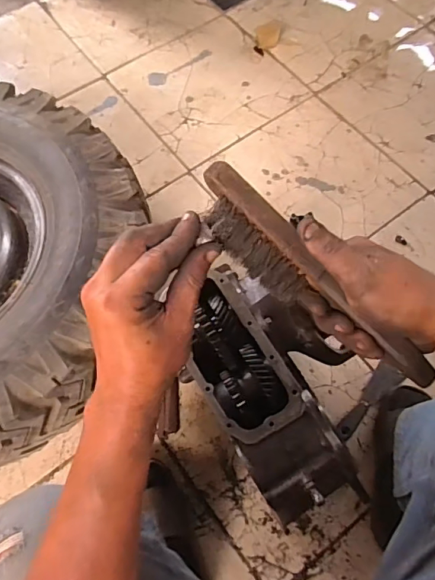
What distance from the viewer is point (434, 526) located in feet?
1.441

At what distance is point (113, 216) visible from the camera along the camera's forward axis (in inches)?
32.44

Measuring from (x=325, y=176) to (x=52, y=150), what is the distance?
1.949ft

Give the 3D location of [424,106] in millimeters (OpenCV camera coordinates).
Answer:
(523, -455, 1142)

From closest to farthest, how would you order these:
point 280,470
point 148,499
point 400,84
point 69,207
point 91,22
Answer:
point 280,470, point 148,499, point 69,207, point 400,84, point 91,22

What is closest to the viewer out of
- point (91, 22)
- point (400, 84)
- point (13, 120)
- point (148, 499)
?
point (148, 499)

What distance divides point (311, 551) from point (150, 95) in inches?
43.38

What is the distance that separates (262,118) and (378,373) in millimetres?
693

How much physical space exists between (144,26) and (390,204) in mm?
870

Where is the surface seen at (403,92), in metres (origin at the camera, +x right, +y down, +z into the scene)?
(0.479, -0.501, 1.168)

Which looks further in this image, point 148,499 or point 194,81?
point 194,81

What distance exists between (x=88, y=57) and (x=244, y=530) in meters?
1.222

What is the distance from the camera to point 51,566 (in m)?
0.307

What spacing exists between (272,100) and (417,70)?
38.6 centimetres

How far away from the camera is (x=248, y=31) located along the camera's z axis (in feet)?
4.226

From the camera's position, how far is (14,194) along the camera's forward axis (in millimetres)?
932

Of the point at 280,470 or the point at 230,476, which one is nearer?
the point at 280,470

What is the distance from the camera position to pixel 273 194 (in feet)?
3.431

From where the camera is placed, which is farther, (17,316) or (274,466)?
(17,316)

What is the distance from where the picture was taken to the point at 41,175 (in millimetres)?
884

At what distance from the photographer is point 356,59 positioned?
1.230 metres

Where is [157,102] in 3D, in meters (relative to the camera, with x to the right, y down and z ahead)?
(-0.149, -0.477, 1.209)

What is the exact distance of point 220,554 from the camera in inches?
30.20
